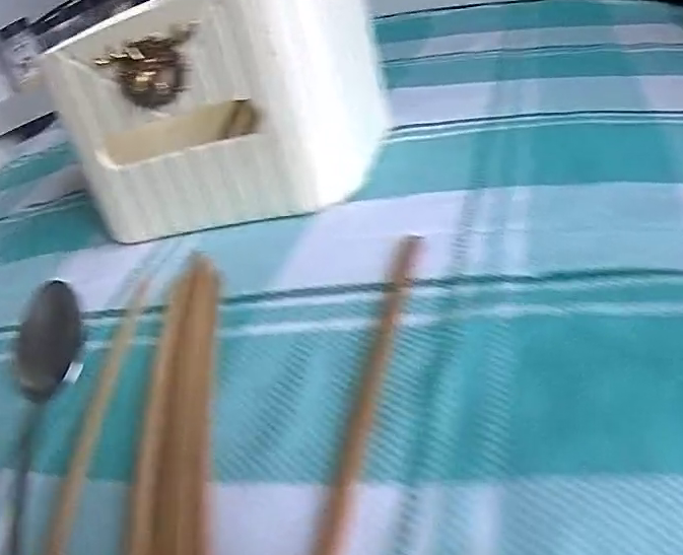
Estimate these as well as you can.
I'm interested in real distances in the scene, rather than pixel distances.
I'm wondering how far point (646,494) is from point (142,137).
281 millimetres.

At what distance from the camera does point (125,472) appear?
201 millimetres.

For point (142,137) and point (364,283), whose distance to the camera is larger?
Point (142,137).

